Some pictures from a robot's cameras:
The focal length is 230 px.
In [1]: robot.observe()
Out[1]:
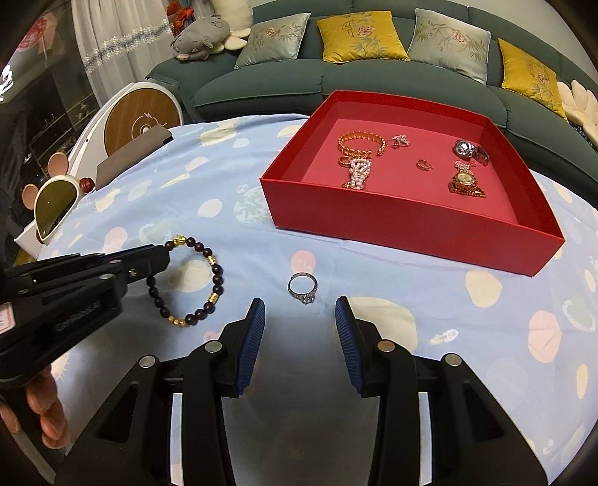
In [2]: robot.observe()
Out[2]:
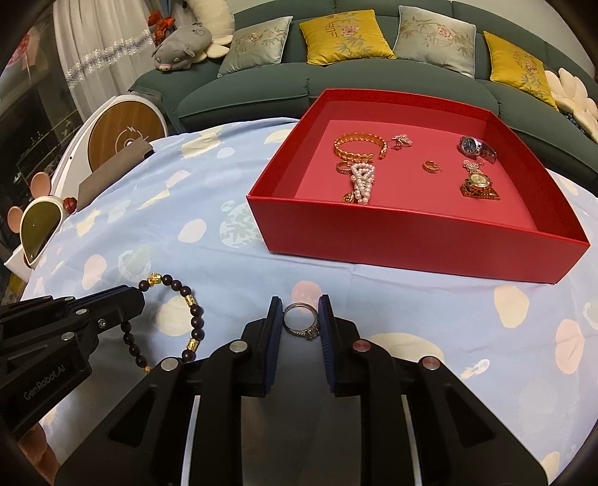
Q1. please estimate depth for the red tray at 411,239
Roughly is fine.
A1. Around 11 centimeters.

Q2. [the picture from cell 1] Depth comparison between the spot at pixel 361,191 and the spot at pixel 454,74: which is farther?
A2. The spot at pixel 454,74 is farther.

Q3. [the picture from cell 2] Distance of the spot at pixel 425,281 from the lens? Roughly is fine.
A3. The spot at pixel 425,281 sits about 12 centimeters away.

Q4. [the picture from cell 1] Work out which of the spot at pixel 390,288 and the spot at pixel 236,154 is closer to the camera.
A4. The closer one is the spot at pixel 390,288.

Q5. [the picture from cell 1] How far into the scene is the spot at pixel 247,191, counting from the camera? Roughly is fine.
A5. Roughly 23 centimeters.

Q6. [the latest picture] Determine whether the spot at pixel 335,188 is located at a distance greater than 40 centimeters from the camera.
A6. No

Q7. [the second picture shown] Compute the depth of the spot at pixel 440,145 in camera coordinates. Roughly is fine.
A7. Close to 22 centimeters.

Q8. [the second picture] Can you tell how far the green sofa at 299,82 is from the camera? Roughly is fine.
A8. About 70 centimeters.

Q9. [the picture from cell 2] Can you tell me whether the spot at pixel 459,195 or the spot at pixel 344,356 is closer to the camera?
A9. The closer one is the spot at pixel 344,356.

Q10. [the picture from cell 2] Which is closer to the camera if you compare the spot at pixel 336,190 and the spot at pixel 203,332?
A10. That would be the spot at pixel 203,332.

